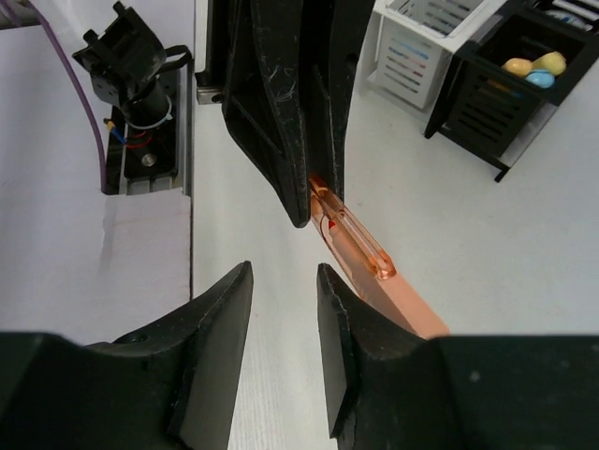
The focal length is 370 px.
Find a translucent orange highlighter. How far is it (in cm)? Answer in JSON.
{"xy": [360, 257], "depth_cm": 15.5}
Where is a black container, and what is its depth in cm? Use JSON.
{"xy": [485, 105], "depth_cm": 38.3}
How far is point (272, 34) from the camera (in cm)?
15.3
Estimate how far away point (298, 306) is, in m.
0.40
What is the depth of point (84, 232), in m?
0.46
